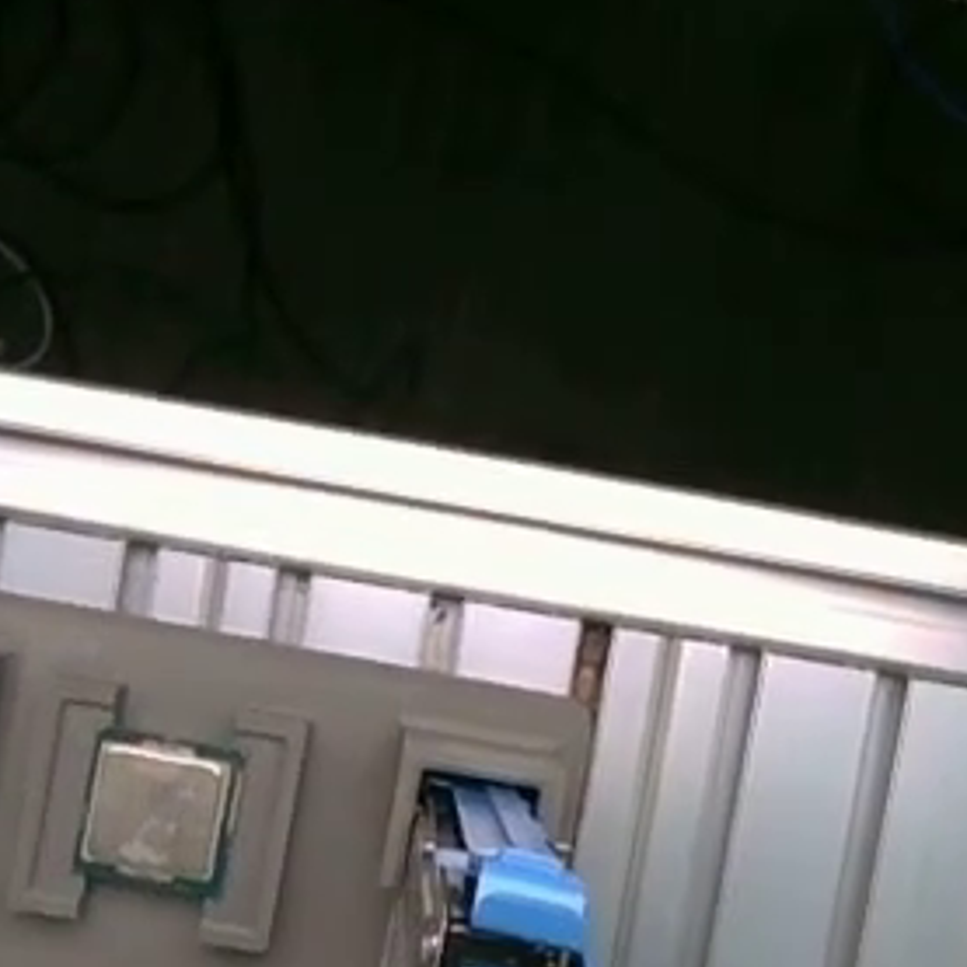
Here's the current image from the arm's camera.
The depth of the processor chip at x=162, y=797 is 34 centimetres.
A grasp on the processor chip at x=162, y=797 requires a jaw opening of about 3 centimetres.
